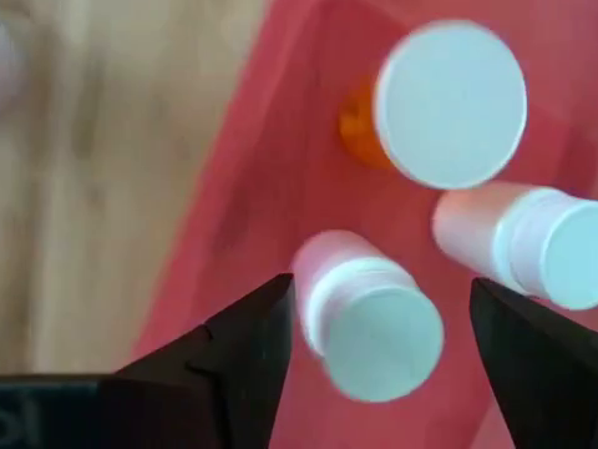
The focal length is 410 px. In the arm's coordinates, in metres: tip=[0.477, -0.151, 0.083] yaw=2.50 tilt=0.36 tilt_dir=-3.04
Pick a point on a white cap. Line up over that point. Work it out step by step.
White cap: pixel (451, 91)
Spot straight below the gripper: (386, 296)
Error right in the image: about 0.020 m
Error up in the image: about 0.057 m
Image right, in the arm's axes = (cos(yaw), sin(yaw)) = (cos(2.50), sin(2.50)) = (-0.801, 0.598)
Image up, in the arm's axes = (-sin(yaw), cos(yaw)) = (-0.598, -0.801)
Move = error right * image right + error up * image up = 0.020 * (-0.801, 0.598) + 0.057 * (-0.598, -0.801) = (-0.050, -0.034) m
Goal = tip + move = (0.477, -0.151) + (-0.050, -0.034) = (0.427, -0.185) m
Length of the move = sqrt((-0.050)^2 + (-0.034)^2) = 0.060 m
Already lined up (within 0.02 m)? 0.060 >= 0.02, so no
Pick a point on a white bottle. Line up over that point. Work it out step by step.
White bottle: pixel (542, 238)
Spot straight below the gripper: (386, 296)
Error right in the image: about 0.052 m
Error up in the image: about 0.014 m
Image right, in the arm's axes = (cos(yaw), sin(yaw)) = (cos(2.50), sin(2.50)) = (-0.801, 0.598)
Image up, in the arm's axes = (-sin(yaw), cos(yaw)) = (-0.598, -0.801)
Move = error right * image right + error up * image up = 0.052 * (-0.801, 0.598) + 0.014 * (-0.598, -0.801) = (-0.050, 0.020) m
Goal = tip + move = (0.477, -0.151) + (-0.050, 0.020) = (0.427, -0.131) m
Length of the move = sqrt((-0.050)^2 + 0.020^2) = 0.054 m
Already lined up (within 0.02 m)? 0.054 >= 0.02, so no
